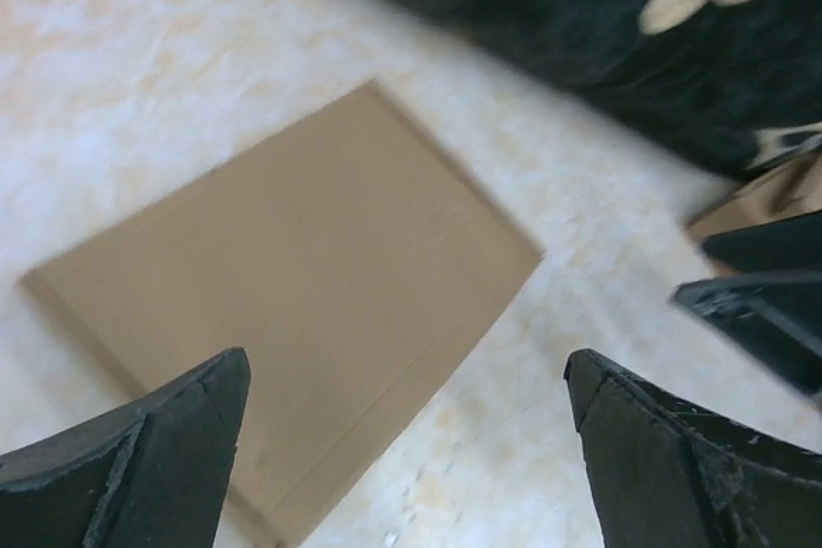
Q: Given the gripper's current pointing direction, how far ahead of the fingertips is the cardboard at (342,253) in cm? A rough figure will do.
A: 15
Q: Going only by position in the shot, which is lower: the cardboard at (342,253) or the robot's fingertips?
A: the robot's fingertips
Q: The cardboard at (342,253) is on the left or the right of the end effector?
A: left
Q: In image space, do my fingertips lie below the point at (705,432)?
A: no
